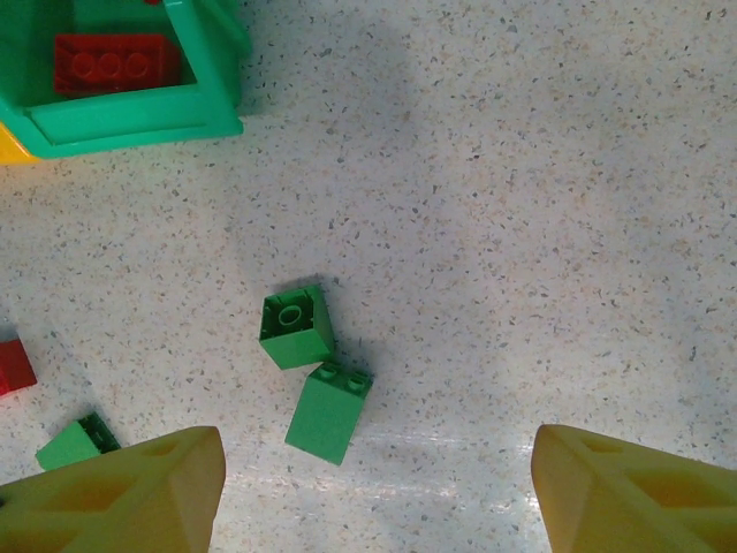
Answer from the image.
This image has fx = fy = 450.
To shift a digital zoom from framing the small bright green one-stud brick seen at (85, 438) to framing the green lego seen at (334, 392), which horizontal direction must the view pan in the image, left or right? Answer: right
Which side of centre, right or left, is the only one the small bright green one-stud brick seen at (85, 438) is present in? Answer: left
